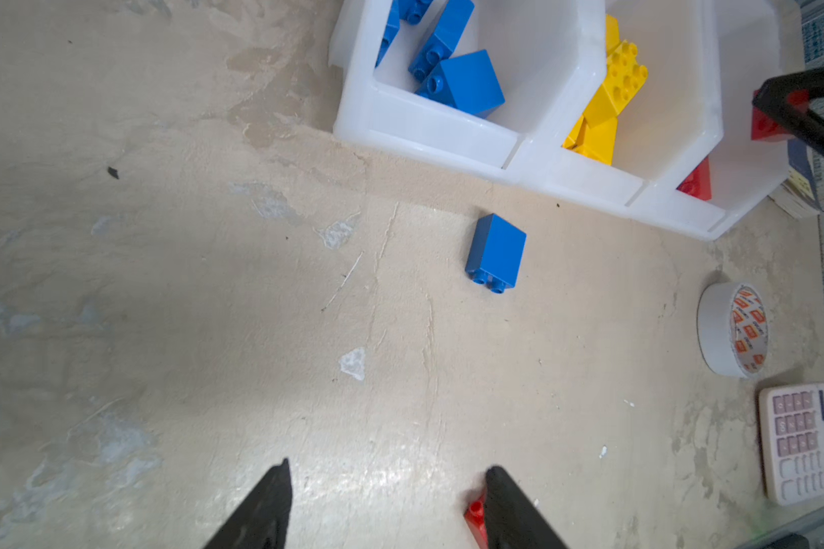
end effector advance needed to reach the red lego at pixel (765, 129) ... 20.8 cm
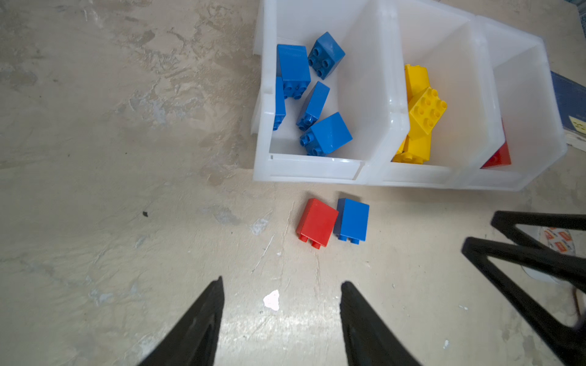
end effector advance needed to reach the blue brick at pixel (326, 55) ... 20.2 cm
